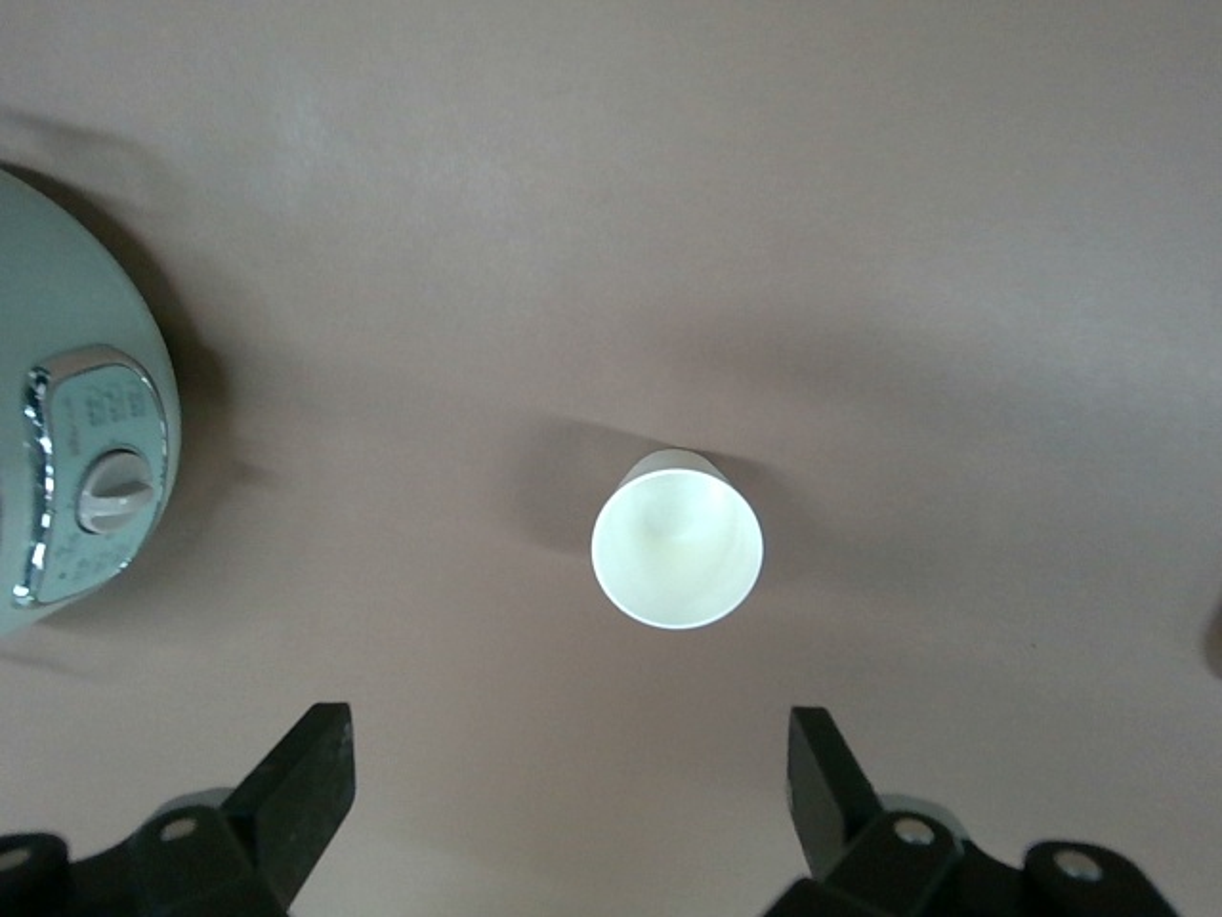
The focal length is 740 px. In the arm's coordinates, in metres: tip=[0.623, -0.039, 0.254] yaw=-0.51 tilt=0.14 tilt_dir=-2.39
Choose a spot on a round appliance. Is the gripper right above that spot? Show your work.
Round appliance: pixel (79, 440)
Going straight down, the gripper lands at: (611, 515)
Gap right in the picture ≈ -0.228 m
Gap up in the picture ≈ 0.042 m
Picture right, in the arm's axes = (cos(yaw), sin(yaw)) = (cos(-0.51), sin(-0.51)) = (0.873, -0.488)
Picture up, in the arm's axes = (-sin(yaw), cos(yaw)) = (0.488, 0.873)
Move = gap right × picture right + gap up × picture up = -0.228 × (0.873, -0.488) + 0.042 × (0.488, 0.873) = (-0.179, 0.148) m
Target = tip + move = (0.623, -0.039) + (-0.179, 0.148) = (0.444, 0.109) m
Length of the move = √((-0.179)² + 0.148²) = 0.232 m
Lined up (within 0.02 m)? 0.232 ≥ 0.02, so no
